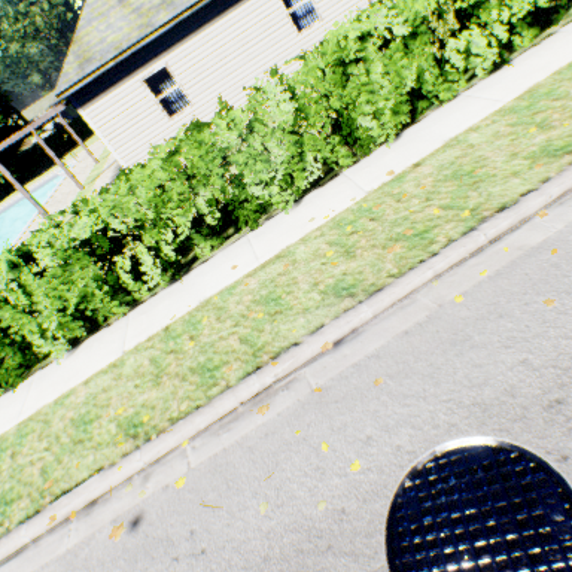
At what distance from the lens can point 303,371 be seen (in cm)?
471

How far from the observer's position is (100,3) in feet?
47.1

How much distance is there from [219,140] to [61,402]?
415 centimetres

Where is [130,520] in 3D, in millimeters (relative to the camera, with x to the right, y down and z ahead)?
(-1379, 2045, 4518)

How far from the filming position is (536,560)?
2683 mm

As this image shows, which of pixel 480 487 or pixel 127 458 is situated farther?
pixel 127 458

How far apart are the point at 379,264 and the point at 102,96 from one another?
12.7 m

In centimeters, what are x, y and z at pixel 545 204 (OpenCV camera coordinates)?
(251, -80, 452)

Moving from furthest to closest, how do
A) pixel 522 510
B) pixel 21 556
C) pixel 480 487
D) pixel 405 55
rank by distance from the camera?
1. pixel 405 55
2. pixel 21 556
3. pixel 480 487
4. pixel 522 510

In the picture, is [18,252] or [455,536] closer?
[455,536]

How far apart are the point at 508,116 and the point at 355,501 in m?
4.96

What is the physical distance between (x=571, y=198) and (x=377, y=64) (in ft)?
11.6

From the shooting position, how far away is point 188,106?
15.0 metres

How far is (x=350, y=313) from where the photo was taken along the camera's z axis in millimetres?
4751

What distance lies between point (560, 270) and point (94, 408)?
5294mm

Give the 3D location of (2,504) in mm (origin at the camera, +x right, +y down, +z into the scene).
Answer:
(-3112, 2351, 5578)

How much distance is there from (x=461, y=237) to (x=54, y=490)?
4.90 m

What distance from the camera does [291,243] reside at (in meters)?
6.49

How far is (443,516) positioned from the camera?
309 cm

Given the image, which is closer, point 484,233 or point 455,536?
point 455,536

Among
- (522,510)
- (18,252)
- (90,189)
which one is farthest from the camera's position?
(90,189)

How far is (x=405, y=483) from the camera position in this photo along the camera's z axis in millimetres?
3368

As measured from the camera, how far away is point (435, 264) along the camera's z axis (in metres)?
4.60
